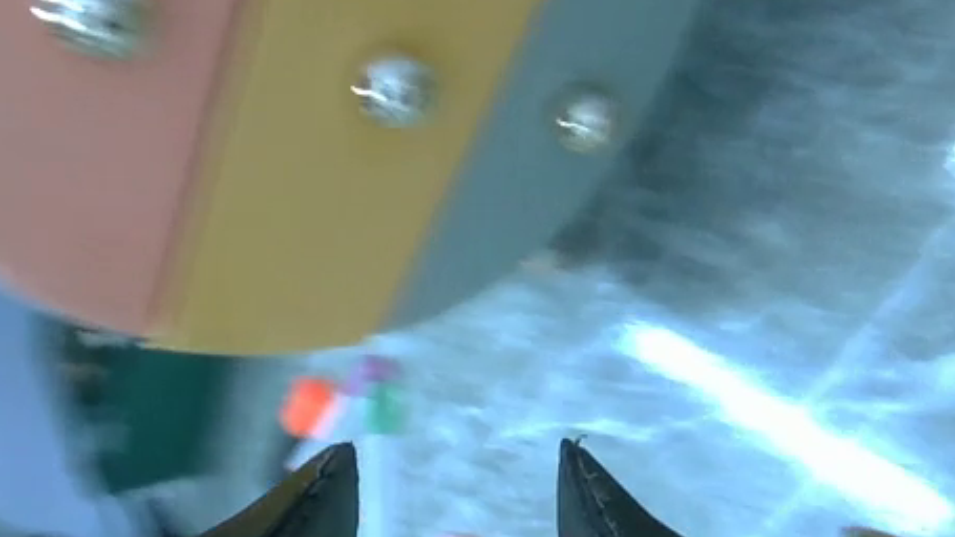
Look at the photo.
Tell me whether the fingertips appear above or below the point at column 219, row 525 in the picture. The fingertips appear above the point at column 219, row 525 in the picture.
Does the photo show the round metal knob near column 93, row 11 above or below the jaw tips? The round metal knob near column 93, row 11 appears above the jaw tips in the photo.
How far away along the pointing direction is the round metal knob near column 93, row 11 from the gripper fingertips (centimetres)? Still 9.2 centimetres.
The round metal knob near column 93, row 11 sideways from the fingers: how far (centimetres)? My estimate is 8.2 centimetres to the left.
